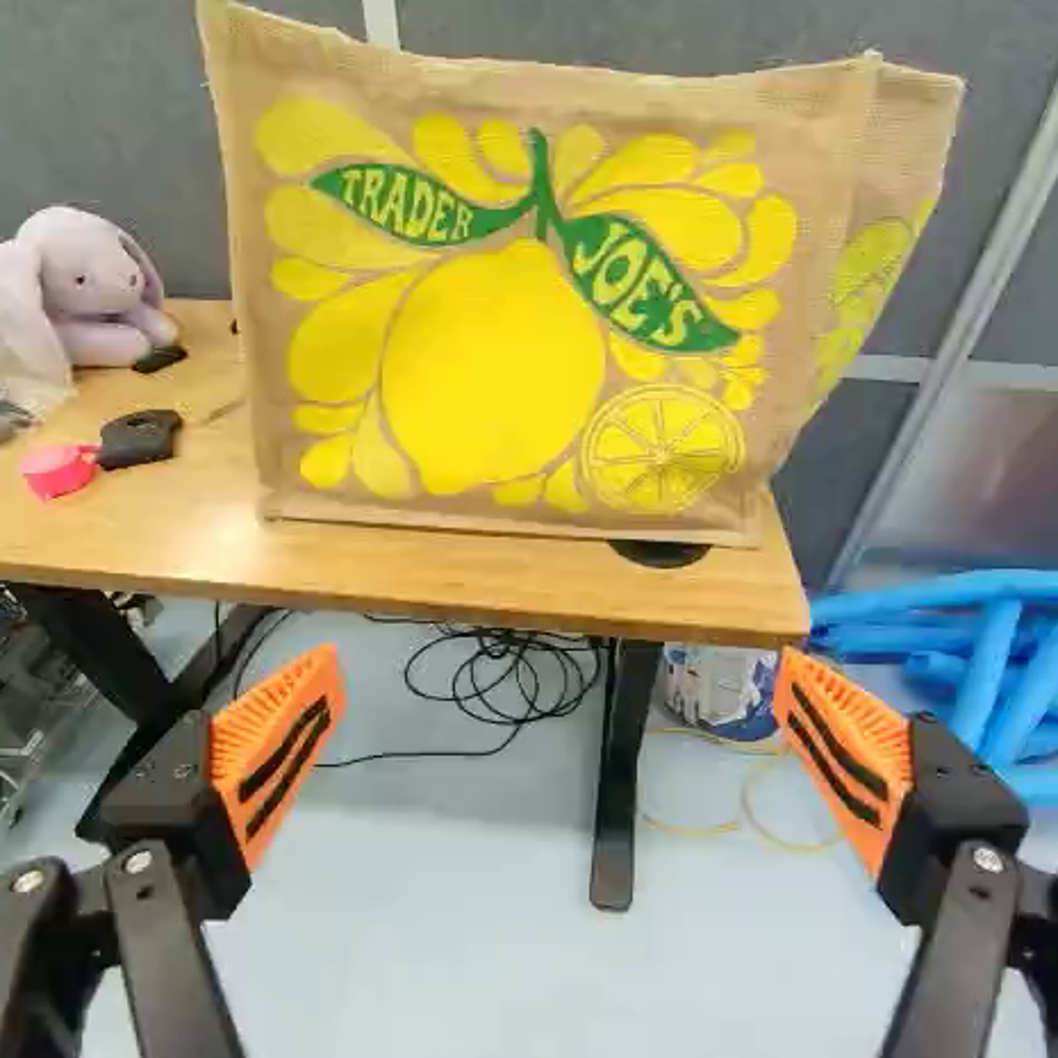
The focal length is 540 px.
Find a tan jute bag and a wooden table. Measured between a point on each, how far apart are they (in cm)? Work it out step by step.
Tan jute bag: at (529, 324), depth ≈ 41.0 cm
Wooden table: at (492, 579), depth ≈ 43.1 cm
Difference in the image plane ≈ 19.6 cm
Depth difference = 43.1 − 41.0 = 2.1 cm
Total distance = √(difference in the image plane² + depth difference²) = √(19.6² + 2.1²) = 19.7 cm
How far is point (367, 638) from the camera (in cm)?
126.7
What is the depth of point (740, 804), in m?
0.987
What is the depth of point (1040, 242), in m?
0.749
